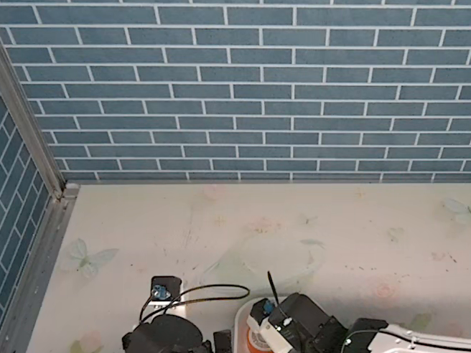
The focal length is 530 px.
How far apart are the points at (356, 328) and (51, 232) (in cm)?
80.7
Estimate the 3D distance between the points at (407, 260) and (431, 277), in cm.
5.8
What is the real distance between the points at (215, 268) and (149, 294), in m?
0.46
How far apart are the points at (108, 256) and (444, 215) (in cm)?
73.8
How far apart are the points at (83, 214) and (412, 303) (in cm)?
74.2
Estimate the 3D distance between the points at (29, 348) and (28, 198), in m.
0.35
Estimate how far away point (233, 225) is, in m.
1.16
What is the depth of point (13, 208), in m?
1.09
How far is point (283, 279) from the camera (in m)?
1.06
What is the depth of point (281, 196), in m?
1.23
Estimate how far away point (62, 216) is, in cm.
119.9
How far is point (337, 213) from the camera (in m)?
1.18
